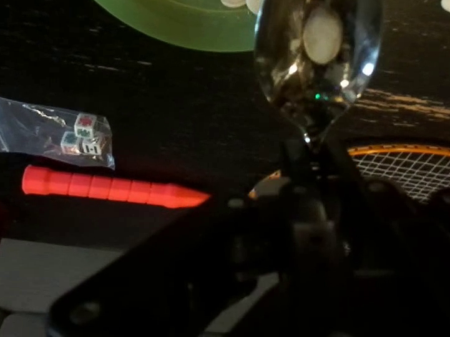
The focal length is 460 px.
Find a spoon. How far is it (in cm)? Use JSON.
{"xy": [319, 82], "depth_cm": 15.0}
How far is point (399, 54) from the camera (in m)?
0.33
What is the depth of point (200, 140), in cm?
41.2
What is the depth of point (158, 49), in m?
0.34
